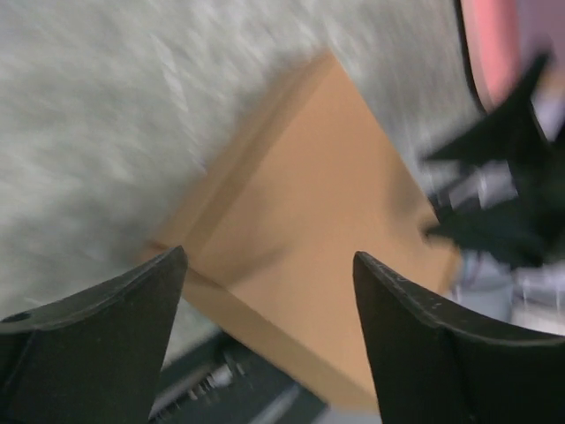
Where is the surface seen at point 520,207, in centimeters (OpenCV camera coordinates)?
(14.8, -0.4, 21.1)

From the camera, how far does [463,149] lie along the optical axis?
0.297m

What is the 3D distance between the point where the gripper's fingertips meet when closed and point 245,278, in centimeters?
6.3

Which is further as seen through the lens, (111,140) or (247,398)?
(247,398)

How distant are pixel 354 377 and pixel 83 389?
0.240 metres

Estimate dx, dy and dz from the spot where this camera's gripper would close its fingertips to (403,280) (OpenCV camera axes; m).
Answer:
(0.044, 0.003, -0.043)

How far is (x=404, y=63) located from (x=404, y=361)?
0.421 meters

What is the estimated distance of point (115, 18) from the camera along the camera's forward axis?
21.2 centimetres

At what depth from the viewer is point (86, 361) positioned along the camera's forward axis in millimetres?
76

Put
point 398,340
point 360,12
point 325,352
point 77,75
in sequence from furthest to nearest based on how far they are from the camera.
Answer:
point 360,12 → point 325,352 → point 77,75 → point 398,340

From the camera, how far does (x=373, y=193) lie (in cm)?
28.2

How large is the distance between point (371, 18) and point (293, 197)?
0.267 meters

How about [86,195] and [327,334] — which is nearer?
[86,195]

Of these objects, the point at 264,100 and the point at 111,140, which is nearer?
the point at 111,140

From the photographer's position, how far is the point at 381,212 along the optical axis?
0.948 feet

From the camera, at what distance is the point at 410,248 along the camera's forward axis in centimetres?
31.9

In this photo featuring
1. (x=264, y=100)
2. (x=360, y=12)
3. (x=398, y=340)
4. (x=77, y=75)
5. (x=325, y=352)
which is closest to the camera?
(x=398, y=340)

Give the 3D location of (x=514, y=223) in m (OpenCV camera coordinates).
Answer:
(0.151, 0.006, 0.221)

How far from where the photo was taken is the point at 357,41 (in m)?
0.362

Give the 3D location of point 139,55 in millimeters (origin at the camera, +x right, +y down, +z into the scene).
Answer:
(-92, -104, 223)

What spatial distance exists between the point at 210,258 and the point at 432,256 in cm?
24.7

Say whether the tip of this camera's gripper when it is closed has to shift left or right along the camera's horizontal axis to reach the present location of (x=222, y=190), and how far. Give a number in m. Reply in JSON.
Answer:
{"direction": "left", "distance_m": 0.030}

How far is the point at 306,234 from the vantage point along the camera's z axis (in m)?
0.236

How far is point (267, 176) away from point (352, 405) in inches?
9.49

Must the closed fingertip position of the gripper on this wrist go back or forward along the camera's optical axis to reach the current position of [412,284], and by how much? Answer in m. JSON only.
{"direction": "back", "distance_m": 0.047}

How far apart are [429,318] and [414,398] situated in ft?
0.068

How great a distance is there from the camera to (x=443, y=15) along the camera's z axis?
1.574ft
